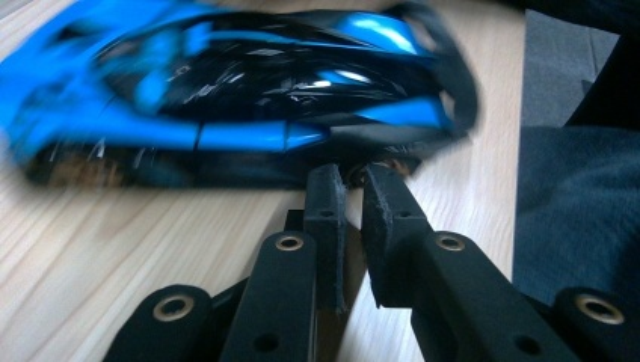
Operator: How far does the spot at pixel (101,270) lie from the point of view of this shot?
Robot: ~9.4 centimeters.
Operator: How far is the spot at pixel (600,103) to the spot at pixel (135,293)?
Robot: ~38.0 centimeters.
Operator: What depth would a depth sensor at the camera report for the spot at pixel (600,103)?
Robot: ~29.4 centimeters.
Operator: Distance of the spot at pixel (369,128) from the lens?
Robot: ~9.3 centimeters.
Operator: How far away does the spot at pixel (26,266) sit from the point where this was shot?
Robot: ~9.1 centimeters.
